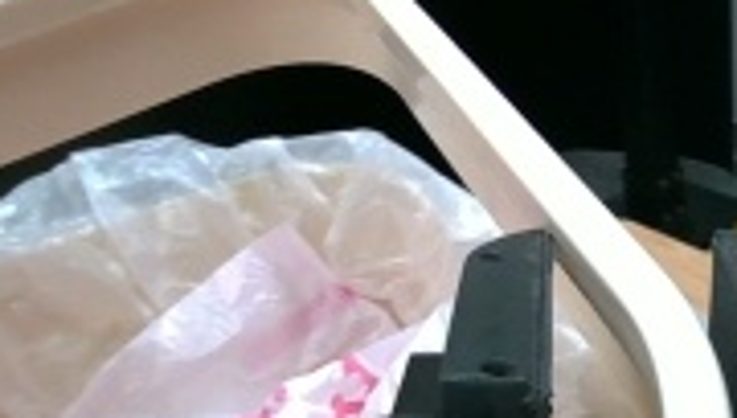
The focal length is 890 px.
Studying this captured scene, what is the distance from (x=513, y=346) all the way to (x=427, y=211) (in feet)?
0.363

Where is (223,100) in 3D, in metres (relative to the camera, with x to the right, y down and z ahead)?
(-0.216, -0.167, 1.473)

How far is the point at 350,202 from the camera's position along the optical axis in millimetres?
202

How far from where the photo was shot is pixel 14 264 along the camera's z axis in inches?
8.35

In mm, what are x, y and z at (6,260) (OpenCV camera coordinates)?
(-76, 12, 212)

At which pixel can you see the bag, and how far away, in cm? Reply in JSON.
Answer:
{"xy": [157, 297], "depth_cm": 20.6}

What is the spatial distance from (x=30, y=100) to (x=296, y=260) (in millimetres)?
98

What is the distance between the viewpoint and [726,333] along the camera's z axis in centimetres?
9.4

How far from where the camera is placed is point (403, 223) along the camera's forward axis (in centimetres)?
19.5

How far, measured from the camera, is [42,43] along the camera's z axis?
25.0 centimetres

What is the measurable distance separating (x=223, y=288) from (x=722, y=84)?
4.864 ft

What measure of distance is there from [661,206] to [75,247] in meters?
1.579

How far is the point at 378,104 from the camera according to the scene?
1.611m

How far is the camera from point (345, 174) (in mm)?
205

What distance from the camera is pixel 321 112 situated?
1.563 m
